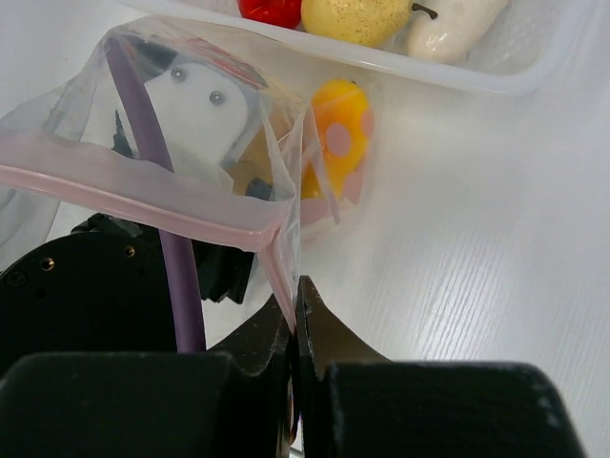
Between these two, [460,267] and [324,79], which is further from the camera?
[324,79]

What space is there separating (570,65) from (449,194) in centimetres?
14.9

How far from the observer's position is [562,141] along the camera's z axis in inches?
12.65

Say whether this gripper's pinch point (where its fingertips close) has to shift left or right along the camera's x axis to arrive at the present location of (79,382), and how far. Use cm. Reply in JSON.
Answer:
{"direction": "left", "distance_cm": 1.6}

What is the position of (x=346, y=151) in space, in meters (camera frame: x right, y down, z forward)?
(0.036, -0.070, 0.321)

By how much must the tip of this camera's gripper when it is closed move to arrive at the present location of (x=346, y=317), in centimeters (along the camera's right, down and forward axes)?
(4.3, 6.0, 20.5)

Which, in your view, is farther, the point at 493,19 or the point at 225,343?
the point at 493,19

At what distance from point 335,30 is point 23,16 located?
14.90 inches

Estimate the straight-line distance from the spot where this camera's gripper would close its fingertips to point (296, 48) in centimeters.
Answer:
18.5

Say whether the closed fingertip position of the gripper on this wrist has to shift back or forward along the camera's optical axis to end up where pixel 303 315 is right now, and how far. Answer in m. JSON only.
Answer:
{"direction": "back", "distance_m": 0.047}

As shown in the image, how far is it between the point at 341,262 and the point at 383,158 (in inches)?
4.14

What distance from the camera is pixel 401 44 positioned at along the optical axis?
314 millimetres

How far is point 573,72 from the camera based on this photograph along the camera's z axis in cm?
32.0

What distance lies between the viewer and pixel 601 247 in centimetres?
31.5

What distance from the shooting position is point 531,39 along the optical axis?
0.832 ft

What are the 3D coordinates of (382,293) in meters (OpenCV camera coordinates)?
(0.072, 0.057, 0.348)

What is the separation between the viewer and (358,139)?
321 mm

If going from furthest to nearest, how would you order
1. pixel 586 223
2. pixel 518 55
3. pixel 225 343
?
pixel 586 223 > pixel 518 55 > pixel 225 343

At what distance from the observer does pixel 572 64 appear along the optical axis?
320 mm

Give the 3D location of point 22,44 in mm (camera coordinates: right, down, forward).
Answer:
(-322, -214, 422)

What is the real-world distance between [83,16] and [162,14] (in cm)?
20.2

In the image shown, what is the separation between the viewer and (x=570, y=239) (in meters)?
0.32

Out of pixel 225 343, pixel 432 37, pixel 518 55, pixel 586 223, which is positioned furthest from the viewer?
pixel 586 223

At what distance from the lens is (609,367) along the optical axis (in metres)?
0.31

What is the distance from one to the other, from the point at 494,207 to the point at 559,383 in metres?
0.16

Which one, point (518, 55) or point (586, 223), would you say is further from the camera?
point (586, 223)

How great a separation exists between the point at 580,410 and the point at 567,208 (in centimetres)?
17.4
